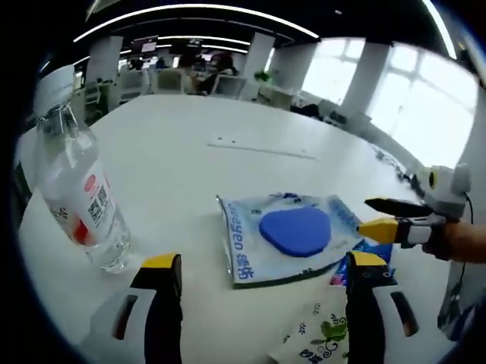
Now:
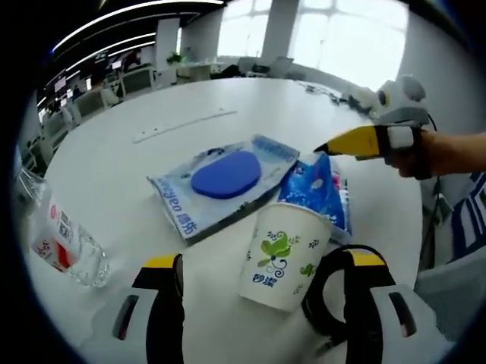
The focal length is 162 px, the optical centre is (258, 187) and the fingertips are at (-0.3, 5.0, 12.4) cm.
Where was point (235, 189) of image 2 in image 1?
[302, 249]
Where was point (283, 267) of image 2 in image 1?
[332, 350]
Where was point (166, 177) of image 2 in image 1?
[236, 205]
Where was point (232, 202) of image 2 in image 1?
[295, 263]
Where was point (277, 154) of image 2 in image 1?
[347, 225]
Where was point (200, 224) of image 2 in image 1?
[257, 274]
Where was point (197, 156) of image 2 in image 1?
[272, 195]
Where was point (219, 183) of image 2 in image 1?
[288, 236]
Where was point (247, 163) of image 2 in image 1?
[319, 224]
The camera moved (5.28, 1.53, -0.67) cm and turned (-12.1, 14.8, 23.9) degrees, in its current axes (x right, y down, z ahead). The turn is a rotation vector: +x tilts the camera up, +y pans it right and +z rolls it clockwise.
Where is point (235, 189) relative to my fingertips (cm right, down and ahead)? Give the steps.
Match in image 1: (302, 249)
Lens distortion: too large to triangulate
Depth ~ 20.4 cm
Right of the camera = (x - centre x) * depth / focal length = (235 - 258) * 20.4 / 162 = -2.9 cm
Down from the camera = (y - centre y) * depth / focal length = (189 - 187) * 20.4 / 162 = 0.3 cm
From the fingertips = (right, down, depth) - fingertips = (-2.9, 0.3, 20.4) - (-0.3, 5.0, 12.4) = (-2.6, -4.7, 8.0) cm
Is that point where the fingertips would close? no
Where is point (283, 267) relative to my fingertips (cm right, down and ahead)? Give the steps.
Match in image 1: (332, 350)
Lens distortion: too large to triangulate
Depth ~ 9.9 cm
Right of the camera ~ 1.7 cm
Down from the camera ~ 5.5 cm
From the fingertips = (right, down, depth) - fingertips = (1.7, 5.5, 9.9) - (-0.3, 5.0, 12.4) = (2.0, 0.5, -2.5) cm
Is that point where the fingertips would close? maybe
